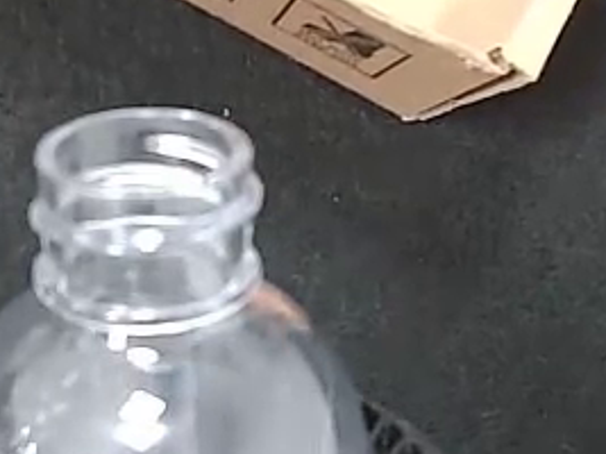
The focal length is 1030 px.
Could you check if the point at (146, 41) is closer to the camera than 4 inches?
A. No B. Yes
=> A
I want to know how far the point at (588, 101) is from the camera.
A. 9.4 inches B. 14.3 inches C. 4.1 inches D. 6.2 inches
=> A
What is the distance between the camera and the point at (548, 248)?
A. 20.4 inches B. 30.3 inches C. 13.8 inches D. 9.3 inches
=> D
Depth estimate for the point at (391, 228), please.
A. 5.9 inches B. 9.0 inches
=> B
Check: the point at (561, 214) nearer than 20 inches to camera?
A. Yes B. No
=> A
